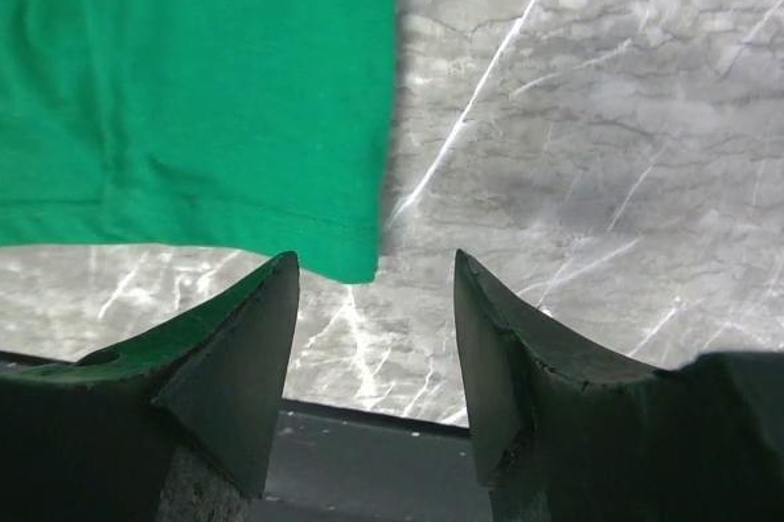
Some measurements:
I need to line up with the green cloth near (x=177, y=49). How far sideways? Left 79 millimetres.
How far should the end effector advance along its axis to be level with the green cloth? 91 millimetres.
